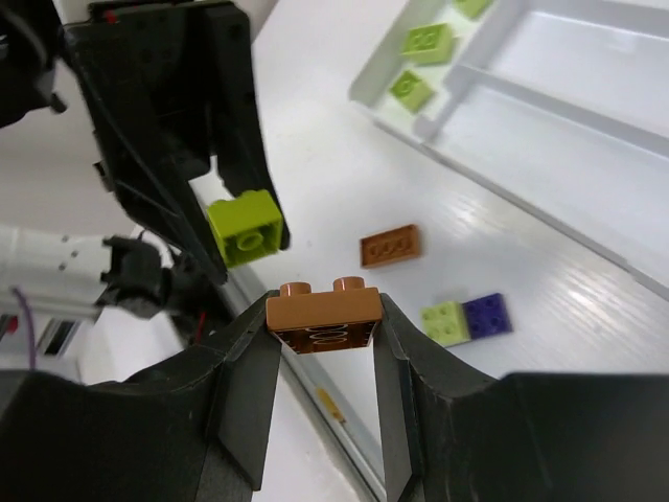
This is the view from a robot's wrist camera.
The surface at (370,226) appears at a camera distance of 44.0 cm.
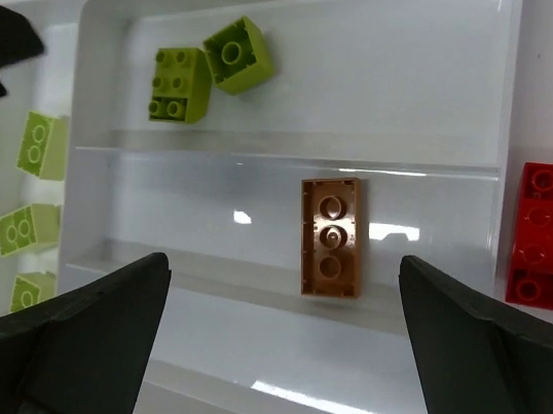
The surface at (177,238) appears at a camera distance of 27.7 cm.
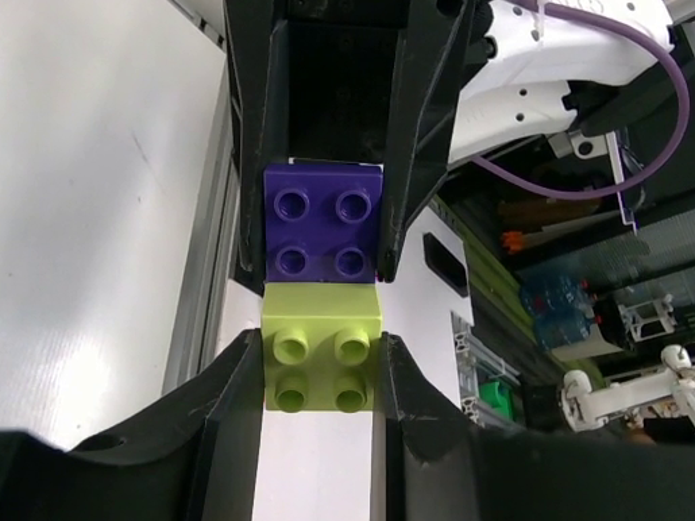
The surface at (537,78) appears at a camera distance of 38.9 cm.
